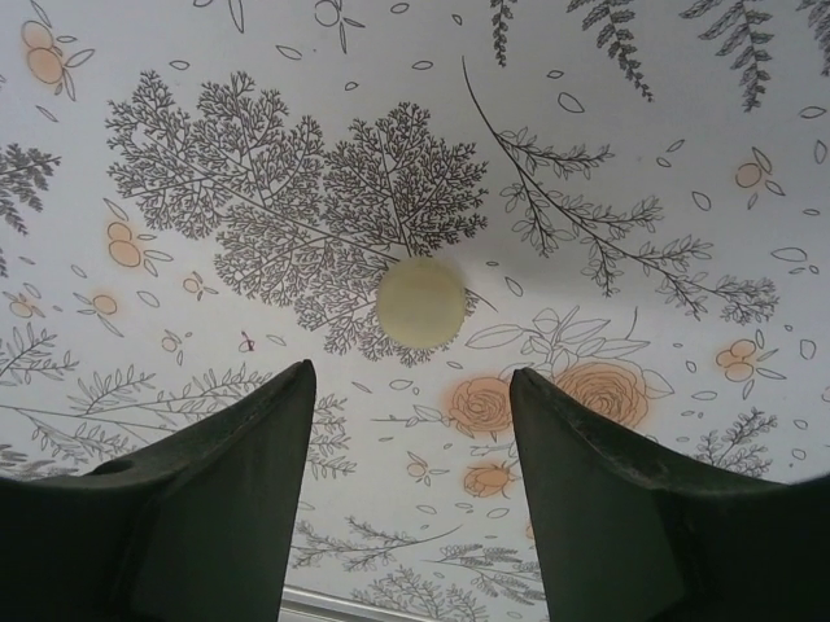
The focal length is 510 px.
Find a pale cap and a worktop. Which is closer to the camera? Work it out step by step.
Pale cap: at (422, 305), depth ≈ 16.9 cm
Worktop: at (196, 78), depth ≈ 14.9 cm
Depths: 14.9 < 16.9
Answer: worktop
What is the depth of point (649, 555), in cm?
6.0
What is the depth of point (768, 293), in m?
0.168
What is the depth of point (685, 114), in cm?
14.5
